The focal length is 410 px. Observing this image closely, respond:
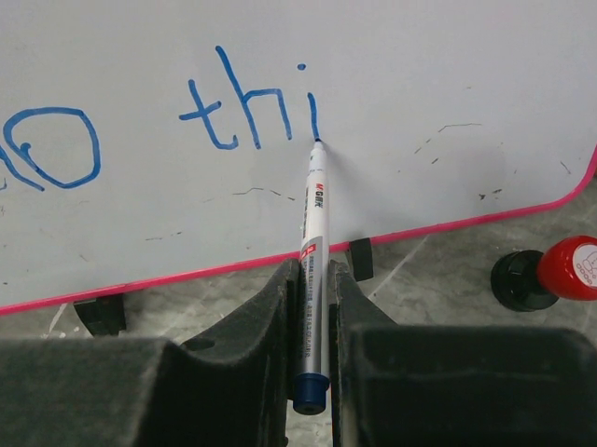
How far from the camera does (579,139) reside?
226 millimetres

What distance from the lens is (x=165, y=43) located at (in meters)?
0.17

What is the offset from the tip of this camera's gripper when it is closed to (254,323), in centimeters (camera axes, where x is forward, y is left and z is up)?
(-5.8, 1.7, -0.4)

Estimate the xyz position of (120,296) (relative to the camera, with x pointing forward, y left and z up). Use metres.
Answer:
(0.263, 0.110, -0.046)

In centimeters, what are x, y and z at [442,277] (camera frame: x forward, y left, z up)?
(27.3, -10.0, -3.8)

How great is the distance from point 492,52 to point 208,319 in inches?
8.73

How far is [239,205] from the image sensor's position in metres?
0.22

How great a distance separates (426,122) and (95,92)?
153 millimetres

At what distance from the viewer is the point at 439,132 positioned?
8.22 inches

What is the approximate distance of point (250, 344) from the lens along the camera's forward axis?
0.259ft

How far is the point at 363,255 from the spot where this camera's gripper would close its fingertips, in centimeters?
10.4

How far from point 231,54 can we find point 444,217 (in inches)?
6.26

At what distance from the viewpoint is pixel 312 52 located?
172 mm

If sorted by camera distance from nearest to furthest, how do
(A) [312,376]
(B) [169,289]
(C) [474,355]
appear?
1. (C) [474,355]
2. (A) [312,376]
3. (B) [169,289]

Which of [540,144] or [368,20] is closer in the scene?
[368,20]

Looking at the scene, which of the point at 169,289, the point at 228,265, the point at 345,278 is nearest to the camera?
the point at 345,278

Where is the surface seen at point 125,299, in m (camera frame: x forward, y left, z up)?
(0.269, 0.110, -0.049)

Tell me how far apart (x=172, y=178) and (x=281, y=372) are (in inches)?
5.46

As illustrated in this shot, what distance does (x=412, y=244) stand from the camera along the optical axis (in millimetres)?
279

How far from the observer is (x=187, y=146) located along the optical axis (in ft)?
0.65

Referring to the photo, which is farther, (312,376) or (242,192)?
(242,192)

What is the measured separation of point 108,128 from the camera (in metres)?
0.19

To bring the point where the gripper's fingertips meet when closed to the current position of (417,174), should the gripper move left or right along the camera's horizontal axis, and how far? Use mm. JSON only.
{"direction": "right", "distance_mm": 60}

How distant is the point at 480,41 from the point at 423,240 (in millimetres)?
140

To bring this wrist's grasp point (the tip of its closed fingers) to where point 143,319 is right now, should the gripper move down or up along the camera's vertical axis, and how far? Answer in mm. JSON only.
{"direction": "down", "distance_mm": 43}

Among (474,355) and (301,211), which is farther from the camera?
(301,211)

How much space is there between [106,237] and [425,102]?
0.593 ft
